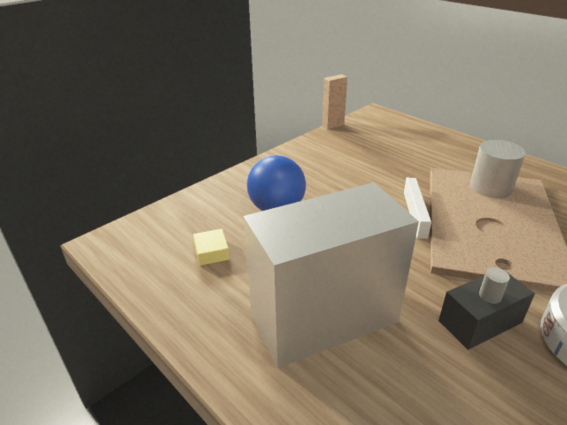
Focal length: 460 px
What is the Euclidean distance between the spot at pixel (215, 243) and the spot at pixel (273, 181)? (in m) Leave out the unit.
0.088

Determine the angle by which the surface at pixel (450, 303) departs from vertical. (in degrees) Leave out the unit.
1

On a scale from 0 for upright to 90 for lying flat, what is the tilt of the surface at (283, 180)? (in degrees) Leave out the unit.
40

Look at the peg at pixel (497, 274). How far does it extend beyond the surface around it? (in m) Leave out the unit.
0.023

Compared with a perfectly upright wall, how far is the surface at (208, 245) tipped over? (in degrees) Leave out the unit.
90

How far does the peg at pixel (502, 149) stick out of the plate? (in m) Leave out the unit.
0.051

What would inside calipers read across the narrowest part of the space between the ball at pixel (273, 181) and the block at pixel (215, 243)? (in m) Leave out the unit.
0.048

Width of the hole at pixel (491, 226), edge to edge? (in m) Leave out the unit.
0.032

